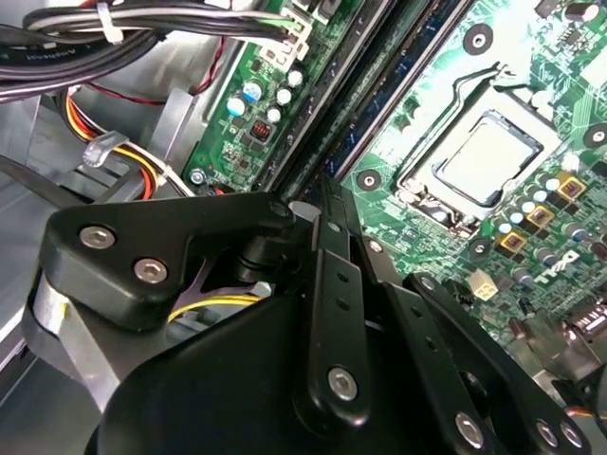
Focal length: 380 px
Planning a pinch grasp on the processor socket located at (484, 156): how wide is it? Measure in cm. around 3.7cm
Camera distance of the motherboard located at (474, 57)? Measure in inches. around 6.1in
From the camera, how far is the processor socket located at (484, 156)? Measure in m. around 0.173m
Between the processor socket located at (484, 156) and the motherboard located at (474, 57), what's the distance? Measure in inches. around 1.7in
